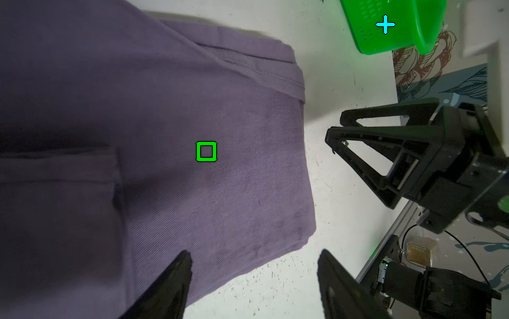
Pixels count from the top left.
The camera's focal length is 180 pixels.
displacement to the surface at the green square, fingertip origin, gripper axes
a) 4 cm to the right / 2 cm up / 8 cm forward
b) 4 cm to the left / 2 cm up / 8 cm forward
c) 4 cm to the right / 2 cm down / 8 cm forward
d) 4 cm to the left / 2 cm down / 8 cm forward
b)
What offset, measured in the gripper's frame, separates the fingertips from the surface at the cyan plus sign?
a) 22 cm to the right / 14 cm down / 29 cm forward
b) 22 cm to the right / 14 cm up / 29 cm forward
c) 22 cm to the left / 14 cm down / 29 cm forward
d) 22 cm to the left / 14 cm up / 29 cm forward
b)
